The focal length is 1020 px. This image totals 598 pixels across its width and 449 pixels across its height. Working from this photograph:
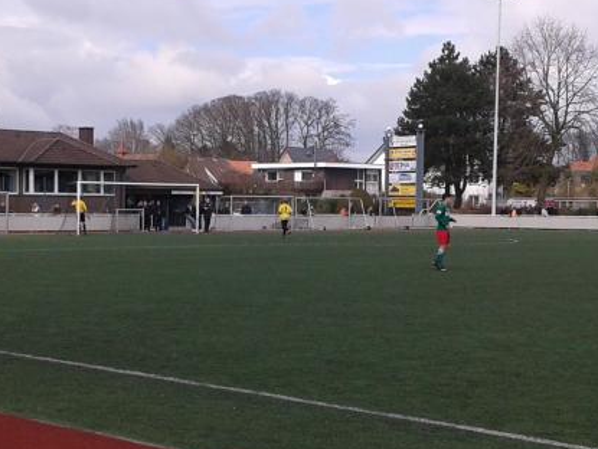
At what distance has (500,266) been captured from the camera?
28146 millimetres

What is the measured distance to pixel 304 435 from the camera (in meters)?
8.41

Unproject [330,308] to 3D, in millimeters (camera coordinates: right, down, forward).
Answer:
(534, 1420, 17226)

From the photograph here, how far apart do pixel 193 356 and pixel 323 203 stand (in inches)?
2205

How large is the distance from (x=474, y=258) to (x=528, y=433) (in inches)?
938

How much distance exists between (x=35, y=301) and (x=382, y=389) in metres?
9.42

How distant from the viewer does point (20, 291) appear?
1965 cm

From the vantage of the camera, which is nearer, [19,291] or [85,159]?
[19,291]

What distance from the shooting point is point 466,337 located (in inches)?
551

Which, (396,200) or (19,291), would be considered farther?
(396,200)

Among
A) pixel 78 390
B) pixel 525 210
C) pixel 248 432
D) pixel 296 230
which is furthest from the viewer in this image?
pixel 525 210

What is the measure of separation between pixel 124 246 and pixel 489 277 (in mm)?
16683

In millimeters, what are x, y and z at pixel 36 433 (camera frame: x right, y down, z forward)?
(-2134, 1706, 8212)

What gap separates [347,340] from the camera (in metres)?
13.6

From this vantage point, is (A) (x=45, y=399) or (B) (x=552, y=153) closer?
(A) (x=45, y=399)

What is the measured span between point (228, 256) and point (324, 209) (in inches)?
1460

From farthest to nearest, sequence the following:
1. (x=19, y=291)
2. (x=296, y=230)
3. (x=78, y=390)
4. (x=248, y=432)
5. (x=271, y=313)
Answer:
(x=296, y=230) → (x=19, y=291) → (x=271, y=313) → (x=78, y=390) → (x=248, y=432)

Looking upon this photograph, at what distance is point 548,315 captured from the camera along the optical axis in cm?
1671

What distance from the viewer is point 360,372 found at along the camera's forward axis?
11.2m

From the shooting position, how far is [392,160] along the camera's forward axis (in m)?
65.7

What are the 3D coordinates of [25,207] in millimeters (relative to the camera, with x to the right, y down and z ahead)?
(-15667, -955, 58134)

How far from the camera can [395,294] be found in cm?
1984

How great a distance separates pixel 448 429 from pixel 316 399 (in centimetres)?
162
